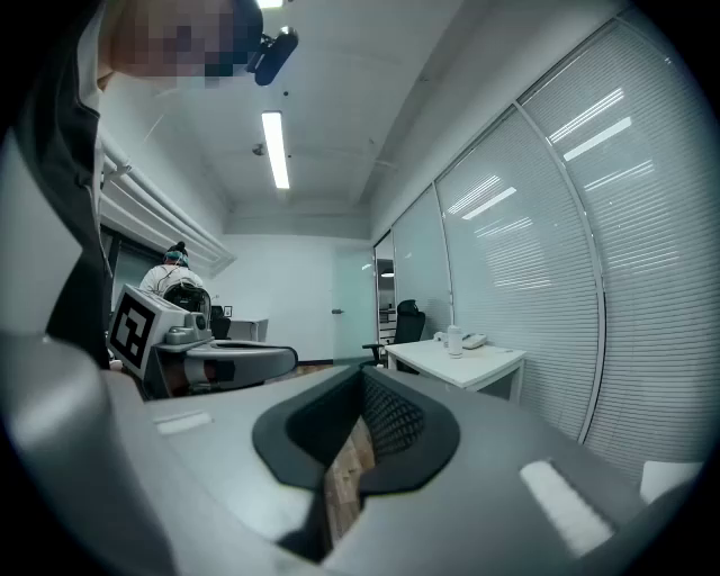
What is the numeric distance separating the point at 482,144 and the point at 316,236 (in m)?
2.923

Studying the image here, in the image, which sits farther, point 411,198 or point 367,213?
point 367,213

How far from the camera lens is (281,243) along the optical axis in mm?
3024

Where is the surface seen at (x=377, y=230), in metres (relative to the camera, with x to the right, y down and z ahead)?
(0.281, -1.065, 3.160)

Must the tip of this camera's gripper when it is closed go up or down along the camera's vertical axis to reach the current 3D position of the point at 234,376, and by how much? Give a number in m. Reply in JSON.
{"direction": "down", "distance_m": 0.033}

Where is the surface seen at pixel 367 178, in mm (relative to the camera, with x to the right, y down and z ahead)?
(80, -1900, 2718)

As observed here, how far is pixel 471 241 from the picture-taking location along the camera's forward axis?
3.964 ft

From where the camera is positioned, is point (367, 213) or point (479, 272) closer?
point (479, 272)

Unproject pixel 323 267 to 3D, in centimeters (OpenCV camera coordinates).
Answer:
(-74.4, -34.9, 315.8)

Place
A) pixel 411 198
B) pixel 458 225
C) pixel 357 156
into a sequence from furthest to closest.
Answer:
pixel 357 156, pixel 411 198, pixel 458 225

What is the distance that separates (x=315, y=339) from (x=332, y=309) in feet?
2.028

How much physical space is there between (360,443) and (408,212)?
2530 millimetres

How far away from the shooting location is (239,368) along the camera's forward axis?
13.0cm

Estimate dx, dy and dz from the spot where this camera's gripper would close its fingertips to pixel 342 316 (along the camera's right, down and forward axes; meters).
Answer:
(-0.369, 0.527, 3.017)

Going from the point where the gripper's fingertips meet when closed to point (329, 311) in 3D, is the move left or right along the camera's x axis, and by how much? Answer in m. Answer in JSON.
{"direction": "left", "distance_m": 0.614}

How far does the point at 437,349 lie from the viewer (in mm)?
1121

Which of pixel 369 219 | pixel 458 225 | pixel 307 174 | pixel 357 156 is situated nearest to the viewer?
pixel 458 225

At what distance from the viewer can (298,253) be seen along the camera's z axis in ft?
10.104

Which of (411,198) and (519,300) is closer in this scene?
(519,300)

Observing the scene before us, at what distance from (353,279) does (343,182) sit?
1.896 m

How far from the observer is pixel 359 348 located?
312.2 centimetres

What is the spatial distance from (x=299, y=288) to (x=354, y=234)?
153.9 centimetres

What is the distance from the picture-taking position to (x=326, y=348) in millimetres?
2979

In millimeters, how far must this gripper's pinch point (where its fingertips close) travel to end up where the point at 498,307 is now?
1290

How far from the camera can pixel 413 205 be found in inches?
78.86

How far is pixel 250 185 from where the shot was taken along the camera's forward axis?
2.535 metres

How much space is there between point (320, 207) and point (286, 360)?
3675 mm
